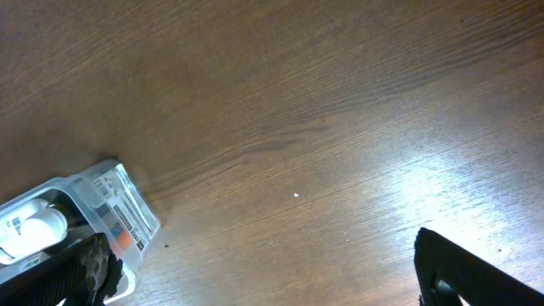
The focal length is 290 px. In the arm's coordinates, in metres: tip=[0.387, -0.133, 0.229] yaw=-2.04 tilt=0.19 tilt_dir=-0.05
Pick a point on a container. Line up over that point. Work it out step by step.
Container: at (98, 192)
Spot straight below the gripper: (270, 119)
Offset right in the picture ≈ -0.167 m
Offset up in the picture ≈ -0.064 m
Picture right, in the arm's axes = (cos(yaw), sin(yaw)) = (cos(-2.04), sin(-2.04)) = (-0.452, -0.892)
Picture up, in the arm's axes = (-sin(yaw), cos(yaw)) = (0.892, -0.452)
Move = offset right · picture right + offset up · picture up = -0.167 · (-0.452, -0.892) + (-0.064) · (0.892, -0.452) = (0.018, 0.178) m
Target = tip + move = (0.387, -0.133) + (0.018, 0.178) = (0.405, 0.045) m
Length of the move = √(0.018² + 0.178²) = 0.179 m
Lined up before the move (within 0.02 m)? 0.179 ≥ 0.02, so no
